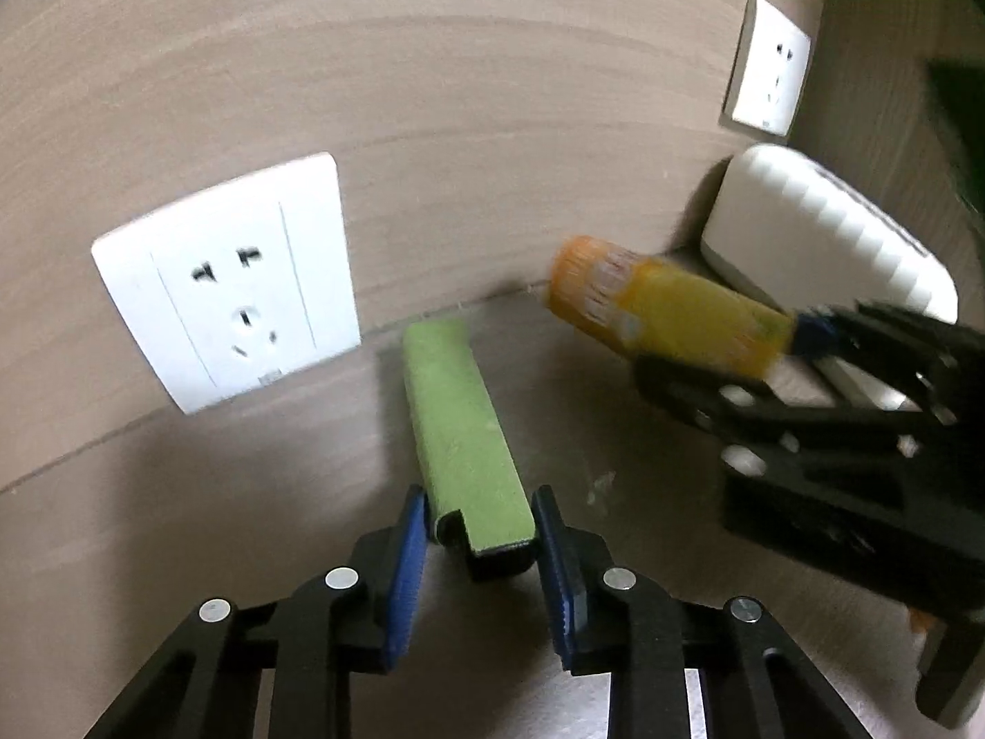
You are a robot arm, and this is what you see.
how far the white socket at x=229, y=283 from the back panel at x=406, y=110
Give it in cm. Approx. 8.3 centimeters
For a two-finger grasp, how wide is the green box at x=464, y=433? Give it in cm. Approx. 2.6 centimeters
